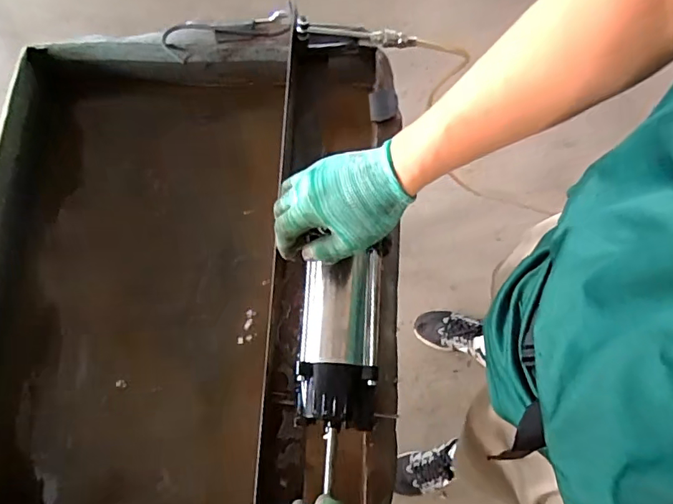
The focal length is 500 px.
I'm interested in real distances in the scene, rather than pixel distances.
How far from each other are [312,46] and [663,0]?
1.570 ft

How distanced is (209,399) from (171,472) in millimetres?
112

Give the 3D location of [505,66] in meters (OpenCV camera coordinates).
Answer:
(0.133, -0.143, 0.404)

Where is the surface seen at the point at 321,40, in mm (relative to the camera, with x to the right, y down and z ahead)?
(-21, -295, 735)

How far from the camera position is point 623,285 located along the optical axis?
31.0 cm

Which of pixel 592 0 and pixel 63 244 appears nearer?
pixel 592 0

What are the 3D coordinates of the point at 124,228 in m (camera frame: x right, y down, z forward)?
(-0.372, -0.036, 0.879)

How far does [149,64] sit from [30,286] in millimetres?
391

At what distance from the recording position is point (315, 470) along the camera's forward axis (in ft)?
2.396

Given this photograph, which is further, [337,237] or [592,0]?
[337,237]

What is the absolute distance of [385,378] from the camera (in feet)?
1.922

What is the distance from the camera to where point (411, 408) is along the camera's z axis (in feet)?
4.319

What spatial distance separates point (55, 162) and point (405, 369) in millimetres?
964

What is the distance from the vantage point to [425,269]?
1.422 m

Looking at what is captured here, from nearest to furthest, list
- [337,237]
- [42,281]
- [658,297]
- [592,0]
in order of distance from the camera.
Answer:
1. [658,297]
2. [592,0]
3. [337,237]
4. [42,281]

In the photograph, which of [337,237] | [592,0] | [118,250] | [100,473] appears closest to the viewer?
[592,0]

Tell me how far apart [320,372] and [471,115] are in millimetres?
284

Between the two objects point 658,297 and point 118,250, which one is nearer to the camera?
point 658,297

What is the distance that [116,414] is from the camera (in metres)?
0.679

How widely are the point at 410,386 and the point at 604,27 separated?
1.112 meters

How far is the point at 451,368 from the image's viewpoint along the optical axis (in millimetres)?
1346

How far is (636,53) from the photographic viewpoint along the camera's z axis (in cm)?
37.3

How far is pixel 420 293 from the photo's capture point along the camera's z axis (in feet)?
4.615
